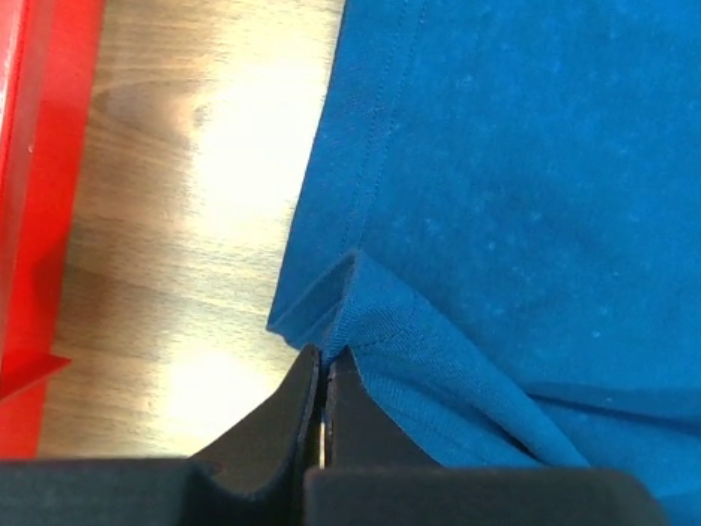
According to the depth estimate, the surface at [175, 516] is 36 mm from the camera.
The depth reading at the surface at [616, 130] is 203 mm.
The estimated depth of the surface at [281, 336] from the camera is 213 mm.
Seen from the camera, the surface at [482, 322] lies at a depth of 208 mm.
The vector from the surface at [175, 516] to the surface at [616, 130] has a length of 206 mm.
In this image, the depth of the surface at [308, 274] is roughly 207 mm.
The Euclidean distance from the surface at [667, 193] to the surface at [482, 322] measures 79 mm.
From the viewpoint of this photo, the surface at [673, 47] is 199 mm away.
